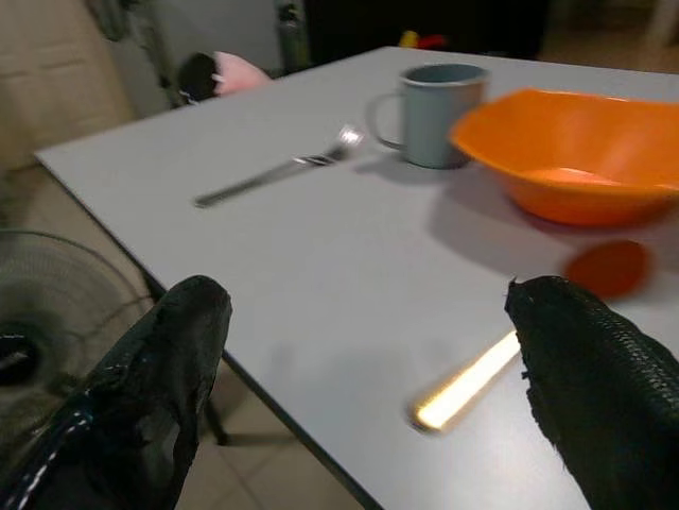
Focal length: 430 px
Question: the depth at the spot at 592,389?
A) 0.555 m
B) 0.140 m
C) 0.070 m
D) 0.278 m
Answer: C

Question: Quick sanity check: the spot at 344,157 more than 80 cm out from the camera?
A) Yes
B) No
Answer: B

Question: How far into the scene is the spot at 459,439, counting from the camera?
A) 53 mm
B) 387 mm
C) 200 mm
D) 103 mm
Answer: C

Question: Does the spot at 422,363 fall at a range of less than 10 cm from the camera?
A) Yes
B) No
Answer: B

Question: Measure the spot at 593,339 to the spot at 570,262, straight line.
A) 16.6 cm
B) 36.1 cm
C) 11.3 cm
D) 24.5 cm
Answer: D

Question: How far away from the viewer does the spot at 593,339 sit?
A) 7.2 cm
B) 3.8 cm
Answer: A

